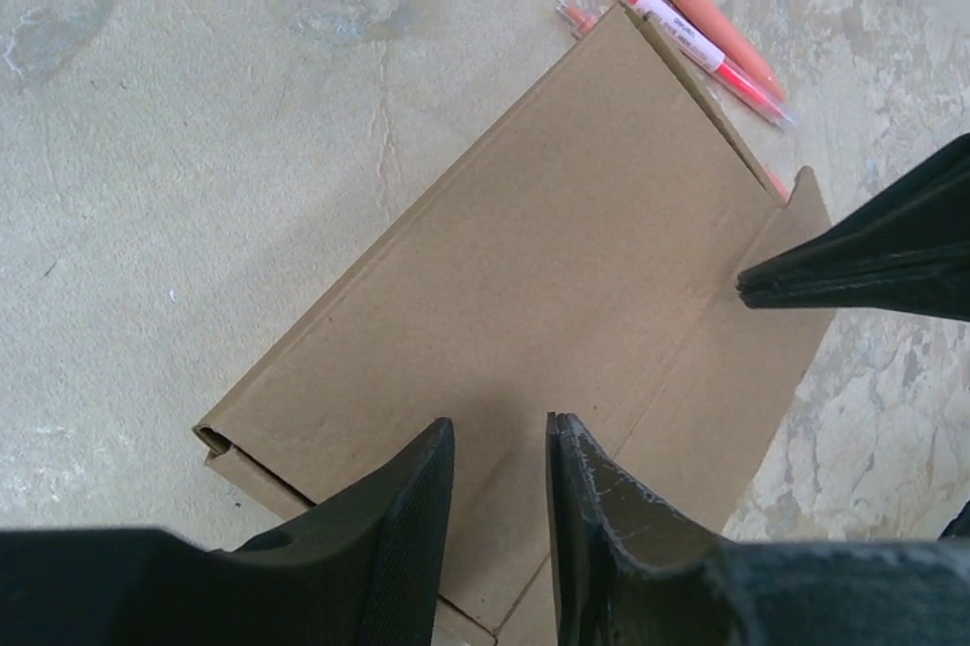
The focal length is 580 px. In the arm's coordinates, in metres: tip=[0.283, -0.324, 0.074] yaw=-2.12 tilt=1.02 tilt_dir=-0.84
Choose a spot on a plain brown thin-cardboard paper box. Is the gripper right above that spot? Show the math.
Plain brown thin-cardboard paper box: pixel (535, 302)
Going straight down, the gripper lands at: (494, 421)
Gap right in the picture ≈ 0.012 m
Gap up in the picture ≈ 0.033 m
Picture right, in the arm's axes = (cos(yaw), sin(yaw)) = (cos(-2.12), sin(-2.12)) = (-0.522, -0.853)
Picture up, in the arm's axes = (-sin(yaw), cos(yaw)) = (0.853, -0.522)
Move = gap right * picture right + gap up * picture up = 0.012 * (-0.522, -0.853) + 0.033 * (0.853, -0.522) = (0.022, -0.027) m
Goal = tip + move = (0.283, -0.324) + (0.022, -0.027) = (0.305, -0.351) m
Distance to move = sqrt(0.022^2 + (-0.027)^2) = 0.035 m
Lined up (within 0.02 m)? 0.035 >= 0.02, so no
